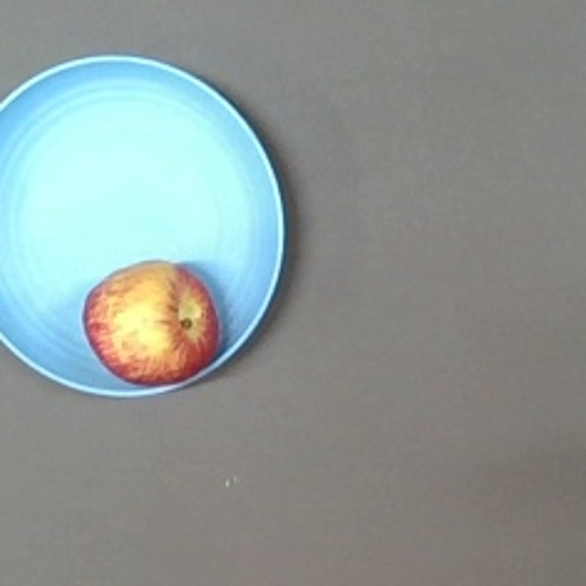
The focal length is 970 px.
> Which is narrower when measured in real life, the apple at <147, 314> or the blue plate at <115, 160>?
the apple
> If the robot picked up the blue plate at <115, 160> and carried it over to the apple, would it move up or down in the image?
down
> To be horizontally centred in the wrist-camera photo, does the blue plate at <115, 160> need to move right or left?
right
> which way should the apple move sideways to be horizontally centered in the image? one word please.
right
